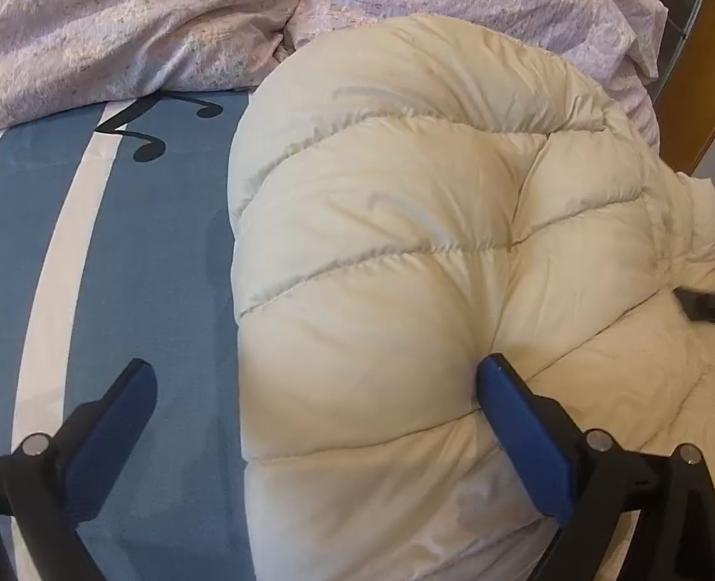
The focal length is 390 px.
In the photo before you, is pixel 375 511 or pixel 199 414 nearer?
pixel 375 511

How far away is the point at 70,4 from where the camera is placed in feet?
0.601

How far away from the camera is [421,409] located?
4.11 inches

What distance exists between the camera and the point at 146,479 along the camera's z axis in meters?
0.124

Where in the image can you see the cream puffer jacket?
(421, 298)

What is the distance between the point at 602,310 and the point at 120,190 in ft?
0.866

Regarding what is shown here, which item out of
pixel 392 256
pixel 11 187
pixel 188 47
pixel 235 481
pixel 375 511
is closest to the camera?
pixel 375 511

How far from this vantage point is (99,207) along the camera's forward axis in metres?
0.194

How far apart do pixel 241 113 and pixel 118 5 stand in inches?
5.92

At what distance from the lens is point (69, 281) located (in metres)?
0.162

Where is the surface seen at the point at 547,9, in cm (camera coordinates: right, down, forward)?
(20.2, -27.1, 27.7)

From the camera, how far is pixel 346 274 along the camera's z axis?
0.110 meters

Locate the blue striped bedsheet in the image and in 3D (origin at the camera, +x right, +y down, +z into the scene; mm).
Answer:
[7,248], at (-206, -19, 159)

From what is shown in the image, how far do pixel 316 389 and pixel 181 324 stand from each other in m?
0.098

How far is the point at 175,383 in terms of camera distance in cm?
15.2

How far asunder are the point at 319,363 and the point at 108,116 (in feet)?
0.951

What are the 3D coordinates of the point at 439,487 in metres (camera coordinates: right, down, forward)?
(0.024, 0.055, 0.096)

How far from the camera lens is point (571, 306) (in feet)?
0.401

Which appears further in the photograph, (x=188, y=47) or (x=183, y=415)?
(x=188, y=47)
